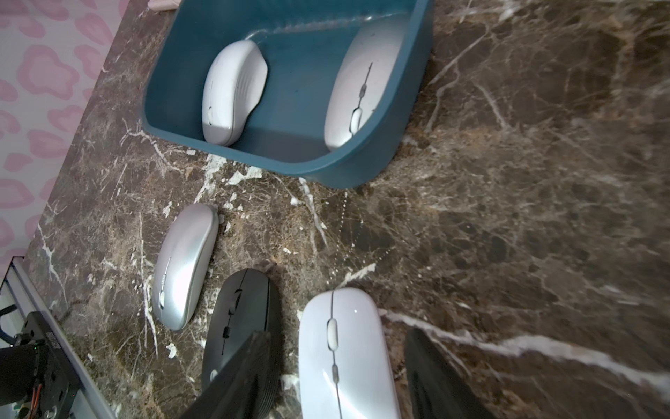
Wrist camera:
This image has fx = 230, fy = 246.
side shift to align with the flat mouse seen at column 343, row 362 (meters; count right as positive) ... 0.006
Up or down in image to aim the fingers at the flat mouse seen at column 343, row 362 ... down
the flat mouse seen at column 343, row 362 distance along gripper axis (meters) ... 0.020
